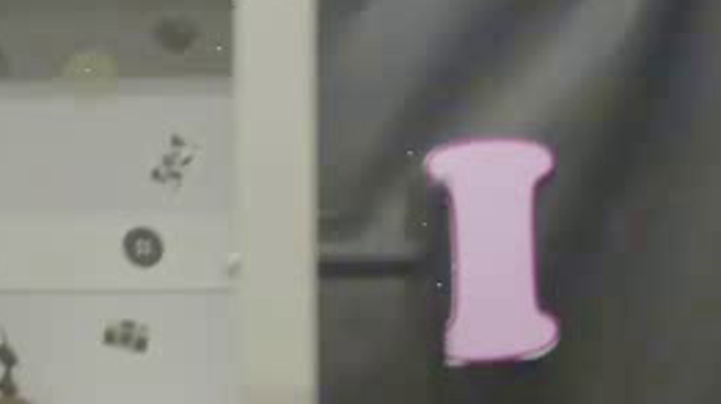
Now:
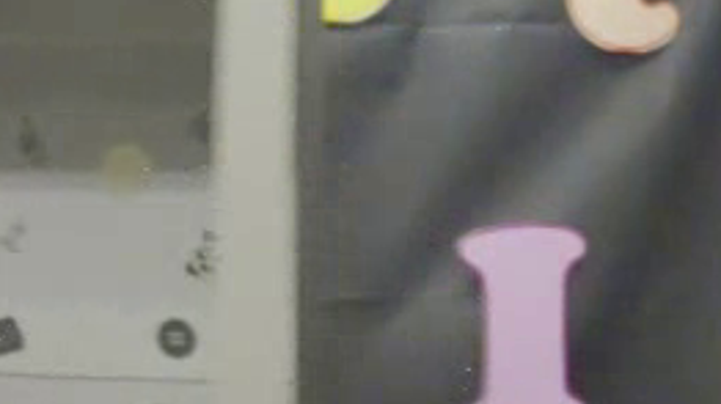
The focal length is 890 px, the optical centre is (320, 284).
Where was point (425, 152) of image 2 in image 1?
[388, 70]
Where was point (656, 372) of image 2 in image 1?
[624, 291]
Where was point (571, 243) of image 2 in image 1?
[537, 158]
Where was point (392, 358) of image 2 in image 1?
[358, 277]
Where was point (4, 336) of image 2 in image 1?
out of view
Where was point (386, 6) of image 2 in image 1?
out of view
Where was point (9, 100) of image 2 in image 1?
out of view
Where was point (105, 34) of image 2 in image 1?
out of view
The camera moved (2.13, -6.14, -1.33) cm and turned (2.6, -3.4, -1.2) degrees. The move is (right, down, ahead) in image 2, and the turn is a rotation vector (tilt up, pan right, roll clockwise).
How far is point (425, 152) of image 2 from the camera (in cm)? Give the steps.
Same point in image 1: (388, 70)
Lens distortion: too large to triangulate
Depth by eye ≈ 106.0 cm
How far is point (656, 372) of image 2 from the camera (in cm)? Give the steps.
Same point in image 1: (624, 291)
Lens distortion: too large to triangulate
Depth by eye ≈ 106.7 cm
